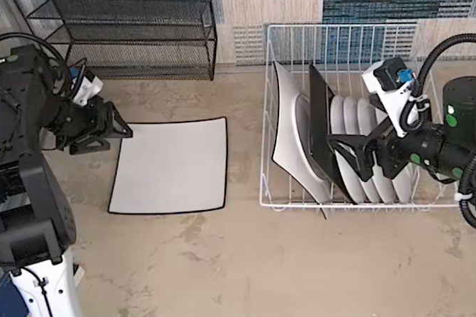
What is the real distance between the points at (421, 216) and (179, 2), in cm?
65.1
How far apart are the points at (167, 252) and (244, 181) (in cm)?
19.7
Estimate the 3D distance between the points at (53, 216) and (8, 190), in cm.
6.9
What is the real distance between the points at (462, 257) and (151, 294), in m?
0.54
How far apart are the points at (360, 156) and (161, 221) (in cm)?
48.1
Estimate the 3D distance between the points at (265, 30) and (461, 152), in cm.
67.0
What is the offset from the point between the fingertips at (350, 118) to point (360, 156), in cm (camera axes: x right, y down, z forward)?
0.2, 4.6, -9.3
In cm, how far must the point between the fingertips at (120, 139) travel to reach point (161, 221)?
16.7
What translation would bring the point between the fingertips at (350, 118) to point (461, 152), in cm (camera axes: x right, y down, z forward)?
11.1, 3.9, -13.8
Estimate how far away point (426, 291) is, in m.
0.90
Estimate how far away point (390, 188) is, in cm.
88.9
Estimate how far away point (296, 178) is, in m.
0.85
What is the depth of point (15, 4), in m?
1.10
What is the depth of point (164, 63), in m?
1.25
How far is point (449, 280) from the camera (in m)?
0.91
